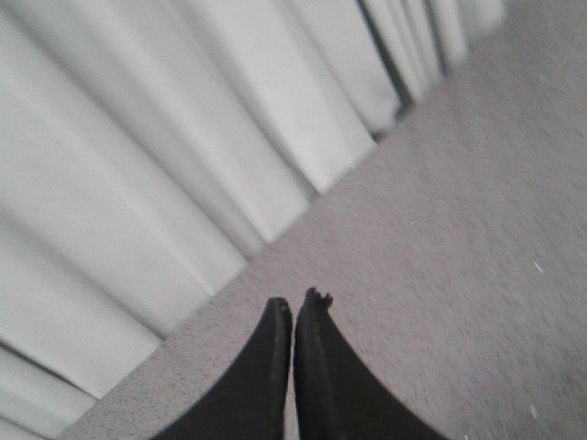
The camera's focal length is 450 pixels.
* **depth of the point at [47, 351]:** 528 millimeters
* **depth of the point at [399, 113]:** 801 millimeters
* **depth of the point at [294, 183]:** 683 millimeters
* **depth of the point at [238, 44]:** 558 millimeters
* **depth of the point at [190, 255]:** 593 millimeters
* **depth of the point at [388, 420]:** 66 millimeters
